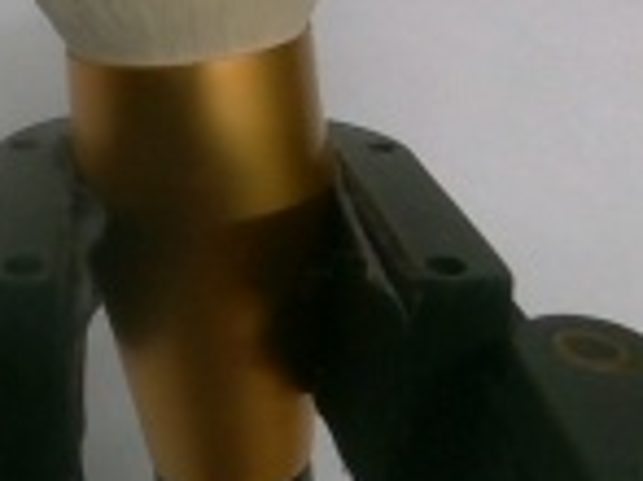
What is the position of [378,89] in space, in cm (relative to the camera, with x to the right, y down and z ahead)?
(1.1, -3.0, 19.4)

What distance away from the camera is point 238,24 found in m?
0.080

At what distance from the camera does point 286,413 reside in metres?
0.094

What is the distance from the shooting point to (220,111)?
0.270 ft

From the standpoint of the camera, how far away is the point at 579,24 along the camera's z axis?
0.717 feet

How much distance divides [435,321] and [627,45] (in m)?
0.164

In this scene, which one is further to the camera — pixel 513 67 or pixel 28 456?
pixel 513 67

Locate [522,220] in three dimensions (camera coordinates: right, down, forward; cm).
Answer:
(3.9, -0.5, 20.3)

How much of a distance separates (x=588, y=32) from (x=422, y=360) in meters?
0.159

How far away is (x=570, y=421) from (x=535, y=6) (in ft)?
0.527

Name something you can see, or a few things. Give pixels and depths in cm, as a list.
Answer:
- gold ferrule (207, 251): 8.7 cm

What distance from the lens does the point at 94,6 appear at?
0.078m

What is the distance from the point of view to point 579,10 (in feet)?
0.719

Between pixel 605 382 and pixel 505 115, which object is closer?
pixel 605 382

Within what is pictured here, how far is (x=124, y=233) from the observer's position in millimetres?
87

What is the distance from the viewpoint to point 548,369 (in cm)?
7.5
